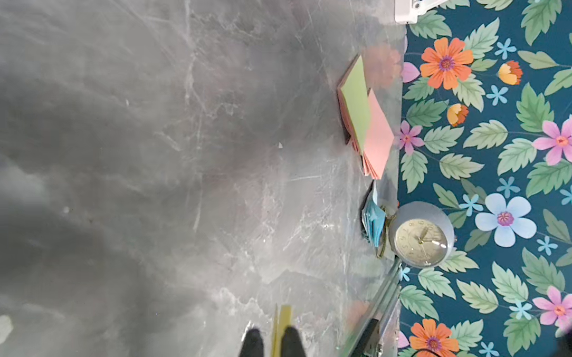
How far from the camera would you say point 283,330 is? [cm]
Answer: approx. 9.5 cm
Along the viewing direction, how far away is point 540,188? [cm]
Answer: approx. 61.2 cm
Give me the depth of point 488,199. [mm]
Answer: approx. 652 mm
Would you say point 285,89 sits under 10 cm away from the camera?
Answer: no
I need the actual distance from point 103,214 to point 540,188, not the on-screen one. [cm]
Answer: approx. 69.4 cm
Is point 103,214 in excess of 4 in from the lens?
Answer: yes
